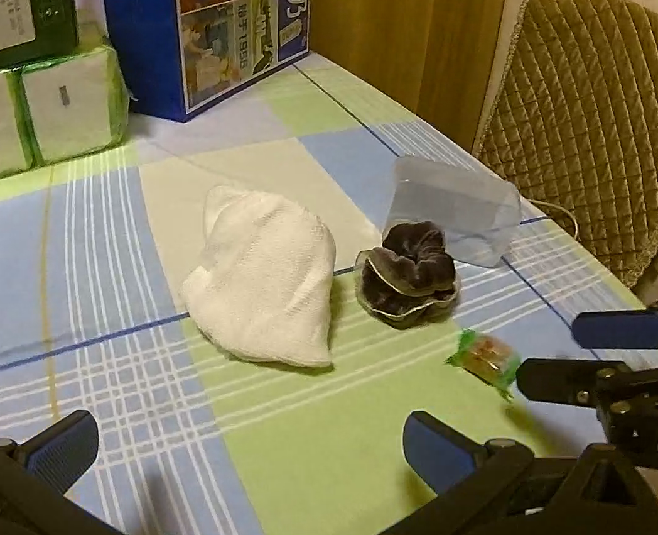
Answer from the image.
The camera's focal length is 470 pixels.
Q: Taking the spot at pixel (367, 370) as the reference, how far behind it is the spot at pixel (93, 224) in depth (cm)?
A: 6.2
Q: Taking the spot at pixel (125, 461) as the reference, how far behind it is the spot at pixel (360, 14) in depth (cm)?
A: 49.6
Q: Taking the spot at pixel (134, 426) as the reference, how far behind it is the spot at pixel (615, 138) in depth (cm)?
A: 44.9
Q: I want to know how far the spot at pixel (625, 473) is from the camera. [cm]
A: 7.6
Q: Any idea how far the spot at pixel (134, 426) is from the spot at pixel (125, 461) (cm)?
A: 1.9
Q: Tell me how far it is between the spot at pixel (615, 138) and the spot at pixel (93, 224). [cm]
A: 75.0
